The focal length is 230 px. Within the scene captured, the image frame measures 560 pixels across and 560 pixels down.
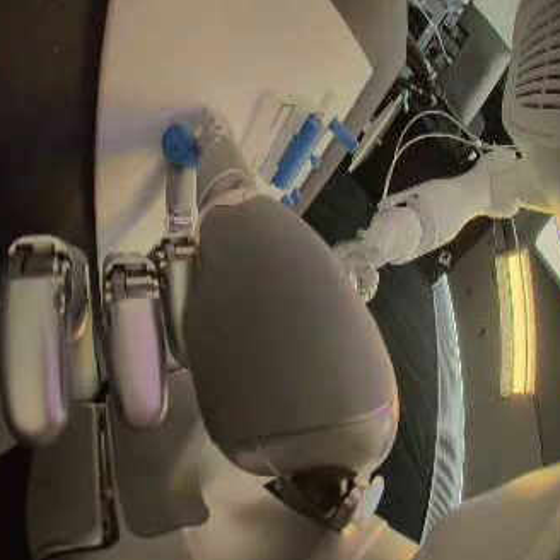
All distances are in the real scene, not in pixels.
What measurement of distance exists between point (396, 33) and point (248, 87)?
0.374 metres

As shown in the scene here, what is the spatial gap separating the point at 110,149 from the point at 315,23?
5.61 inches

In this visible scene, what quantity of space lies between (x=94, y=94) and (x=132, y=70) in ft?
0.051

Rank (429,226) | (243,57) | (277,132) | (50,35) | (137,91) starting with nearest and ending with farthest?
(50,35) → (137,91) → (243,57) → (277,132) → (429,226)

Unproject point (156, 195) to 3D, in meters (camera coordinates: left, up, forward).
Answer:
(0.070, 0.038, 0.114)

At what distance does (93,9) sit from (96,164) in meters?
0.050

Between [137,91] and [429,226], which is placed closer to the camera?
[137,91]

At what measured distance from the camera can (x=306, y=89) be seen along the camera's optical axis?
0.170 metres

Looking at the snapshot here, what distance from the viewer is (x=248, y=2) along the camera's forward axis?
0.069 m

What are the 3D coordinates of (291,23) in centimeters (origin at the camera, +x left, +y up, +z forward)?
(-1.4, 11.5, 9.8)

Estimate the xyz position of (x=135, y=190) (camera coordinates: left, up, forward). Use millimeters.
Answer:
(72, 35, 96)

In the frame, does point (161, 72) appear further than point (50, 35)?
Yes

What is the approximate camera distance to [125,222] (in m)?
0.106

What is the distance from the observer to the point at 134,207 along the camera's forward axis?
10.4cm

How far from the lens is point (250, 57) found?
0.095 meters

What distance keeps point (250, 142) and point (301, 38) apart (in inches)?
2.79

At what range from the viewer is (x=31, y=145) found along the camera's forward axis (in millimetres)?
40

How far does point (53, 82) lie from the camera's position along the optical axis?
34 millimetres

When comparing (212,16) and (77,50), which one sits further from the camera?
(212,16)

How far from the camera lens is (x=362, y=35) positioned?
0.185m

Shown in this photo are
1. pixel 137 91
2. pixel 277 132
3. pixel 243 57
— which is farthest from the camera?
pixel 277 132

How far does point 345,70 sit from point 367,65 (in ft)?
0.313

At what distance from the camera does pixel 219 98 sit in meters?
0.100
